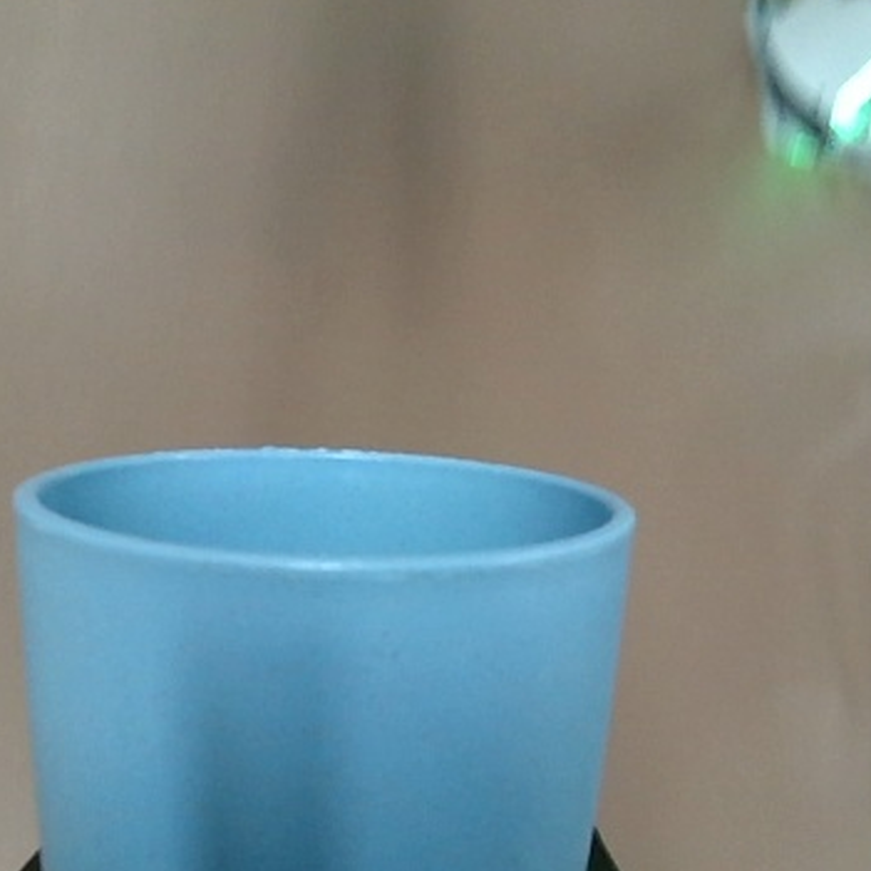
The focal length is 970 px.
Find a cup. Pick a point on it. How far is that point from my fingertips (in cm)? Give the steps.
Where the fingertips would meet: at (329, 858), depth ~ 16.4 cm
Cup: at (323, 668), depth ~ 9.0 cm
Ahead = object depth - fingertip depth = 9.0 - 16.4 = -7.4 cm
Right of the fingertips ~ 0.4 cm
Down from the fingertips ~ -4.6 cm
Straight-line distance = sqrt(ahead**2 + right**2 + down**2) = sqrt((-7.4)**2 + 0.4**2 + (-4.6)**2) = 8.7 cm
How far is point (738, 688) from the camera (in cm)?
63.6
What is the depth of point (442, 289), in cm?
69.6
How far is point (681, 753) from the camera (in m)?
0.61
